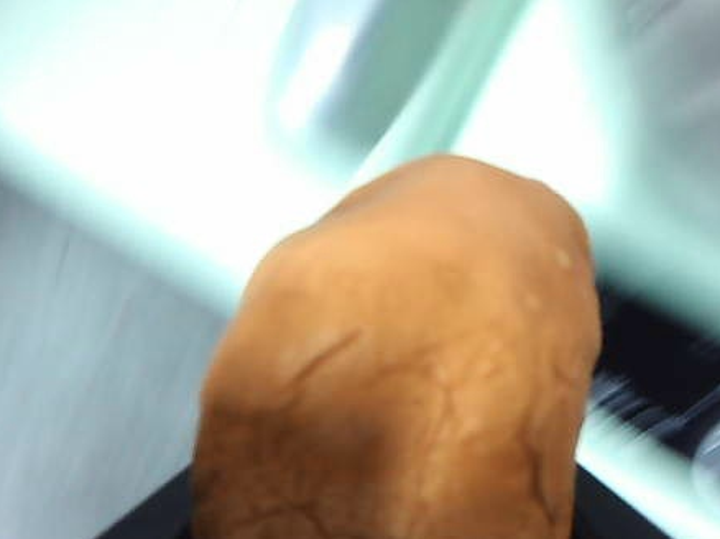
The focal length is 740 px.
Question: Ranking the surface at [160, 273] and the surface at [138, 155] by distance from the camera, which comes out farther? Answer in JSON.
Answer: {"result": "surface at [160, 273]"}

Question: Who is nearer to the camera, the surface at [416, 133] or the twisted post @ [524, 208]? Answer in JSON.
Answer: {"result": null}

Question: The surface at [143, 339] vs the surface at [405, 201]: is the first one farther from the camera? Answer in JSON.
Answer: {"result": true}

